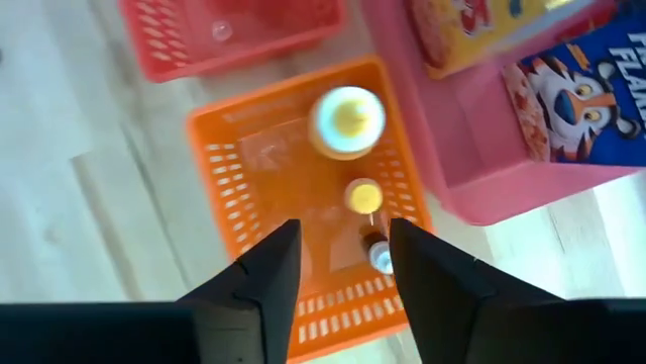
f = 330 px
Camera-to-pixel (183, 231) range? I need it in mm. 237 millimeters.
Which is the more distant of pixel (214, 161) and pixel (184, 51)? Pixel (184, 51).
Find the distance between pixel (413, 171) and the camera. I need it in mm. 180 millimeters.
Relative to the camera, is pixel (159, 75) nearer than pixel (338, 313)? (Y/N) Y.
I'd like the distance from the camera to pixel (521, 191). I need it in mm. 200 millimeters.
